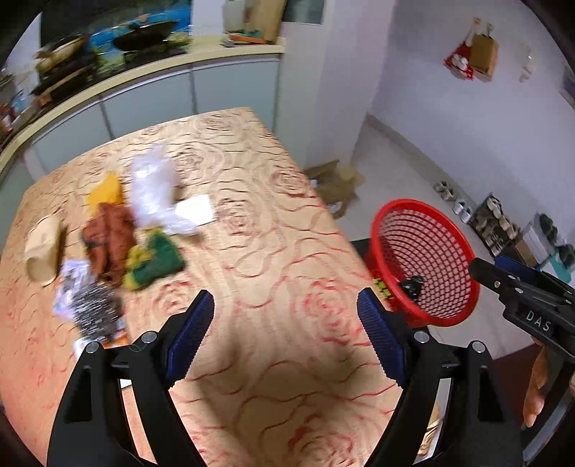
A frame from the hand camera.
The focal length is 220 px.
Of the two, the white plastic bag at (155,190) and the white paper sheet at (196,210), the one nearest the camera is the white plastic bag.
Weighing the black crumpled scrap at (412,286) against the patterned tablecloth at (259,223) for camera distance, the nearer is the patterned tablecloth.
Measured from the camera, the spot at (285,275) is 22 cm away.
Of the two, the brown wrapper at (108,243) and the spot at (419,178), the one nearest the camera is the brown wrapper at (108,243).
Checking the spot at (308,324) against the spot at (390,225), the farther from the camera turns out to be the spot at (390,225).
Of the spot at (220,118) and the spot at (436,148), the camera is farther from the spot at (436,148).
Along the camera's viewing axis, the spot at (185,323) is 8 cm out.
